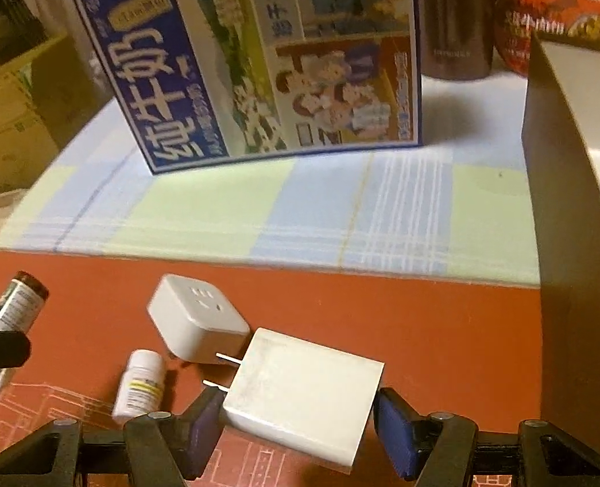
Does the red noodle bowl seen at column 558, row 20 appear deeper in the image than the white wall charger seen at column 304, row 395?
yep

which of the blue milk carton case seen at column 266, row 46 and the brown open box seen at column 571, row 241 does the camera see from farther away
The blue milk carton case is more distant.

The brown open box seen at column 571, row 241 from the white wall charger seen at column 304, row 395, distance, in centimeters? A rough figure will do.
They're about 16 centimeters apart.

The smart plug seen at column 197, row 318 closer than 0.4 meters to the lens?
yep

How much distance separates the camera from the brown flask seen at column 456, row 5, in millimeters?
422 millimeters.

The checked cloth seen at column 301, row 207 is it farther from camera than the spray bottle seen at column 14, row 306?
yep

